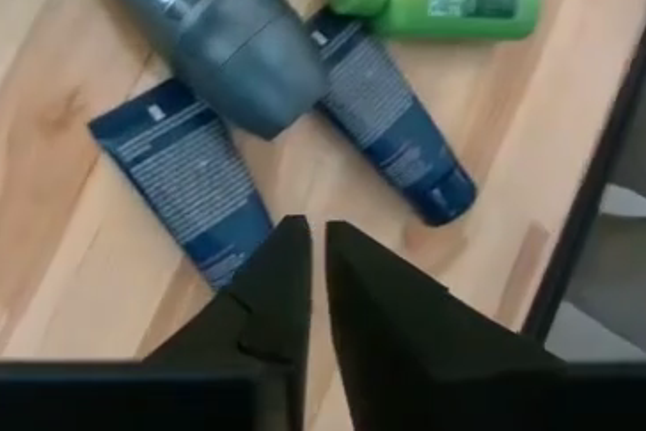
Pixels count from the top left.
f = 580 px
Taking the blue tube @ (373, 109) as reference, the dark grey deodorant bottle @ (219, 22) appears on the left side in the photo.
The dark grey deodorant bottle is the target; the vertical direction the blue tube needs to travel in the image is up.
